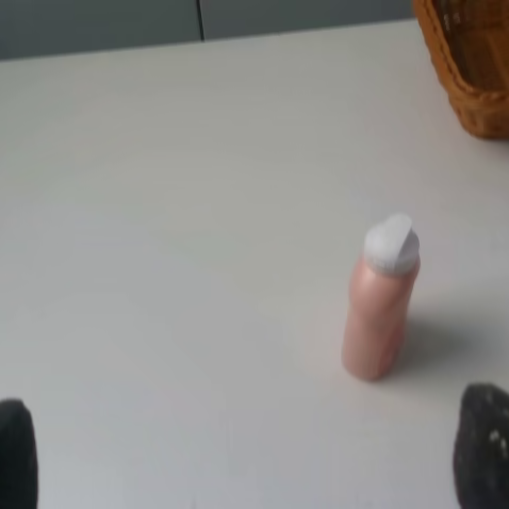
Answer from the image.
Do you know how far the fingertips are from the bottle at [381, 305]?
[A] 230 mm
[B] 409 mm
A
